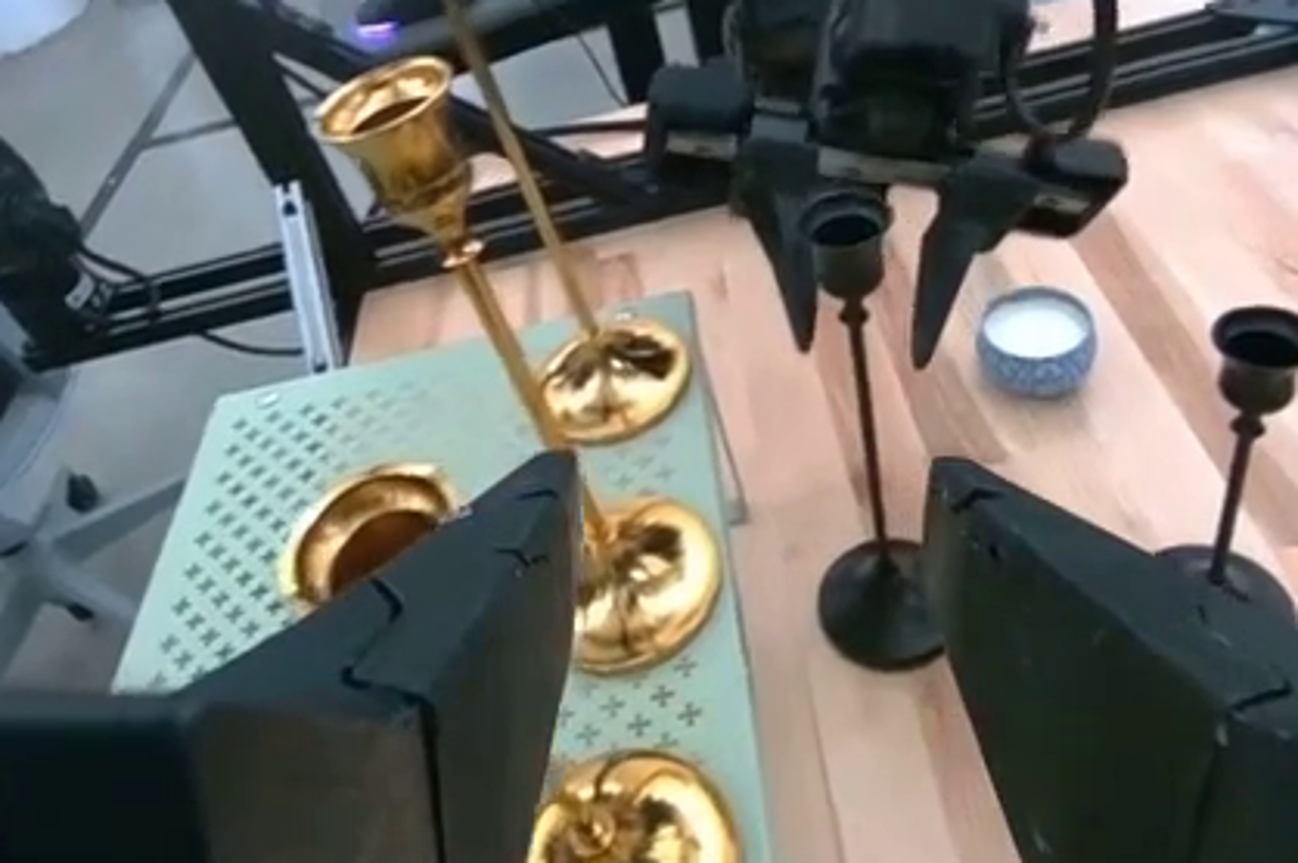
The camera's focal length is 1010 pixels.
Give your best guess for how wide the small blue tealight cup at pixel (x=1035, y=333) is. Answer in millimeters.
About 60 millimeters
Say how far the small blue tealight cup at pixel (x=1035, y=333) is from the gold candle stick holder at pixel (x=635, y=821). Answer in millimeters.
About 368 millimeters
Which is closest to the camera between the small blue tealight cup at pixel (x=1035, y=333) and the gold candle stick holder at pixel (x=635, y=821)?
The gold candle stick holder
